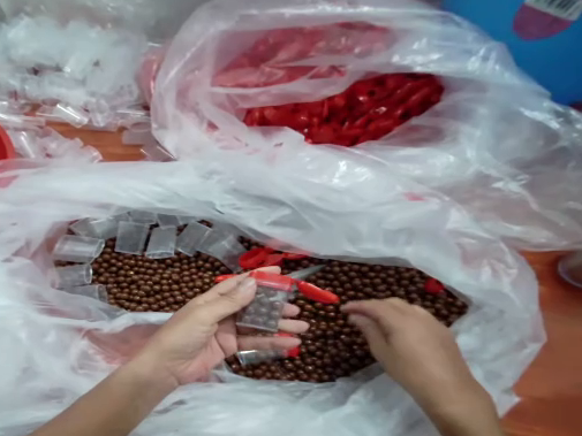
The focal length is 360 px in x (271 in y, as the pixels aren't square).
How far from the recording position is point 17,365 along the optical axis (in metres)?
0.258

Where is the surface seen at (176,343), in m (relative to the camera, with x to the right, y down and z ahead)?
(-0.079, 0.116, 0.230)

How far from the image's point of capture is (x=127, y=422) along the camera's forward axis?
0.690 ft

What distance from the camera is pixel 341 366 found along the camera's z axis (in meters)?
0.376

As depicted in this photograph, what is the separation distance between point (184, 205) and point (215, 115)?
157mm

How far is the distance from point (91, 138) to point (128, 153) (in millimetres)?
77

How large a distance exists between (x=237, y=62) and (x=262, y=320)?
1.586 feet

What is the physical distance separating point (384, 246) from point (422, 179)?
15.7cm

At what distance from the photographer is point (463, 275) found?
0.371 m

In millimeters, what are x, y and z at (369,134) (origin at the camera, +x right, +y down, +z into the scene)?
(100, -145, 631)

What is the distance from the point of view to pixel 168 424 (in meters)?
0.255

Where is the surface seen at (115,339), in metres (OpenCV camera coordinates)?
(-0.191, 0.172, 0.342)

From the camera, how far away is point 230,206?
39.9cm

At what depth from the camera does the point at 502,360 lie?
0.357 metres

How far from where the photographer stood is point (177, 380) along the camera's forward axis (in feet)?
0.756

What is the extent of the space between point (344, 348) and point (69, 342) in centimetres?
30.2

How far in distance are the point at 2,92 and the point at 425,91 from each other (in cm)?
67.1

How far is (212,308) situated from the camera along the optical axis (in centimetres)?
25.5
